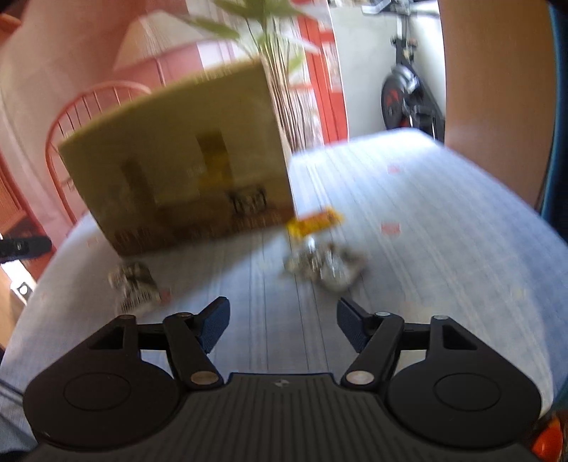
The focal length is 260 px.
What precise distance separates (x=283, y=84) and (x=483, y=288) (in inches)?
25.97

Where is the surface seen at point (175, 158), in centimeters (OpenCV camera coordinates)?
(-12.1, -8.9, 28.0)

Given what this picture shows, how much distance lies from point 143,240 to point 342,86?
69.0cm

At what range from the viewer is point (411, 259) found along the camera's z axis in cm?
26.2

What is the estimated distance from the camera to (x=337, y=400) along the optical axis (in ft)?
0.158

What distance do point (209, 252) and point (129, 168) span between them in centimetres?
15.4

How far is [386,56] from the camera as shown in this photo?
1.300 m

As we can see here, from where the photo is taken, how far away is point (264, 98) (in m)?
0.248

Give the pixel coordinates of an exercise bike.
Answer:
(405,96)

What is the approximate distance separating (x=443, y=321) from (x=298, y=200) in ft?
1.093

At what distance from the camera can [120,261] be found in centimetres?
37.9

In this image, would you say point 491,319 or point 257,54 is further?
point 257,54

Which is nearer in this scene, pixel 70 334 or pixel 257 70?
pixel 257 70

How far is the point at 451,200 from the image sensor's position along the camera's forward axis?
0.318 meters

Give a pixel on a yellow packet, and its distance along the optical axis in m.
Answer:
(314, 220), 0.332 m

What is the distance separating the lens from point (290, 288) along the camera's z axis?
0.273m

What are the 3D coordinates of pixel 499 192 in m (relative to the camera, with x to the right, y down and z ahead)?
(0.343, -0.069, 0.304)

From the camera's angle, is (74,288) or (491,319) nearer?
(491,319)

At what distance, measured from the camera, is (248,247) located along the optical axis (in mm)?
340
